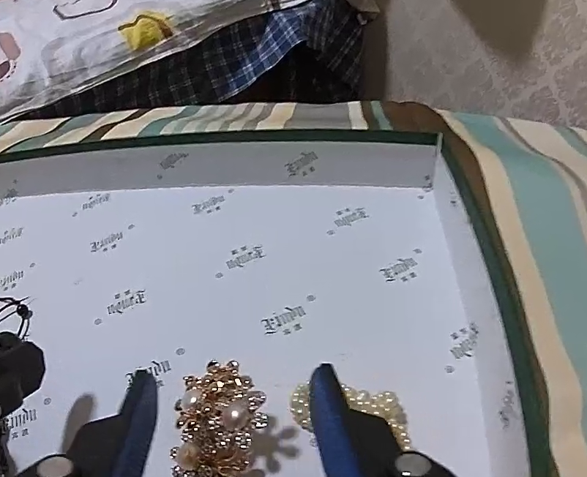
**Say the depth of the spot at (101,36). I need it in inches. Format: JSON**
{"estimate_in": 23.5}

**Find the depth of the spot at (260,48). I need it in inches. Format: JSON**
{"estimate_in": 28.7}

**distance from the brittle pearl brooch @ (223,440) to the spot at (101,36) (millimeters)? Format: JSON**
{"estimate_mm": 657}

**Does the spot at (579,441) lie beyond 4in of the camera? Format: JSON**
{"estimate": true}

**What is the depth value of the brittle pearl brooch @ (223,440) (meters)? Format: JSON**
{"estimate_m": 0.133}

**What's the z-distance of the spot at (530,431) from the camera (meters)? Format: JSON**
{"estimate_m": 0.114}

